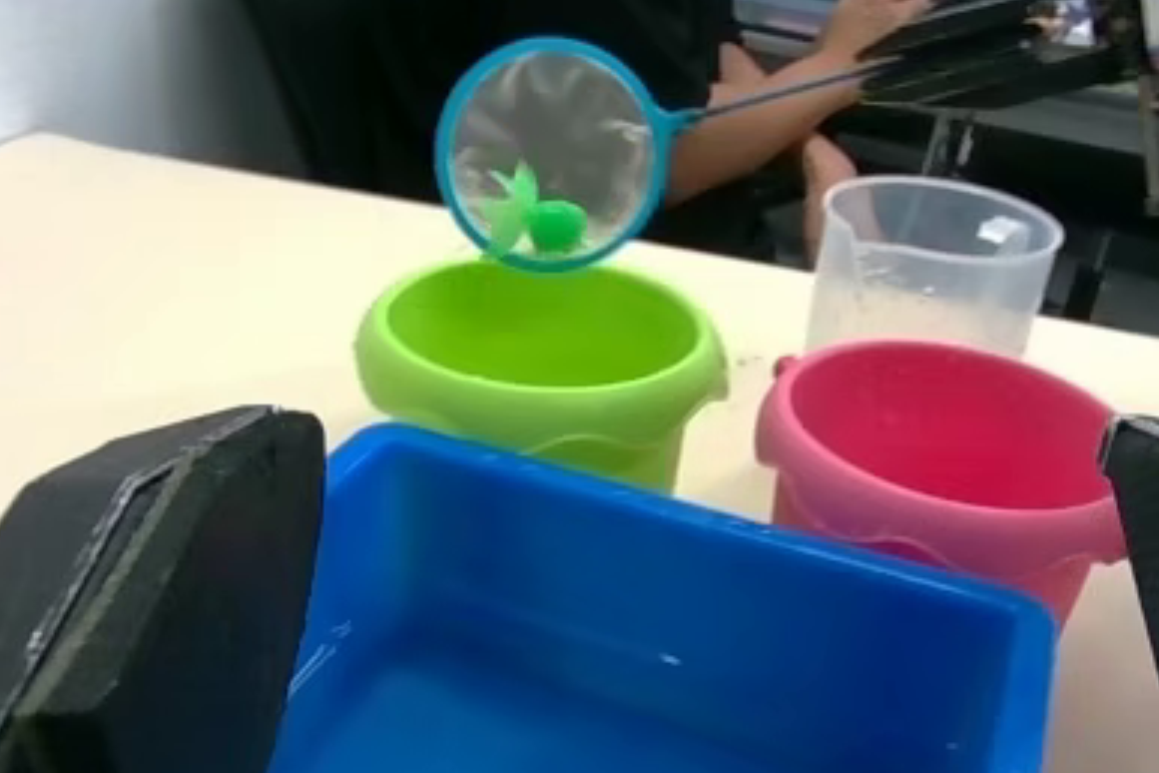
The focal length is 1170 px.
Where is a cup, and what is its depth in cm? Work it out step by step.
Position in the image: (929, 259)
Opposite edges: (818, 262), (1051, 269)
Apparent span = √((1051 - 818)² + (269 - 262)²) = 233 px
Physical span ≈ 8.4 cm
Depth = focal length × physical span / apparent span = 1170 × 8.4 / 233 = 42.2 cm
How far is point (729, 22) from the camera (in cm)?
103.3
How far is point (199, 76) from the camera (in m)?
0.918
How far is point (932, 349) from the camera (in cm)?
38.0
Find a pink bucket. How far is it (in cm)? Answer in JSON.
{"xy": [935, 453], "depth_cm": 39.9}
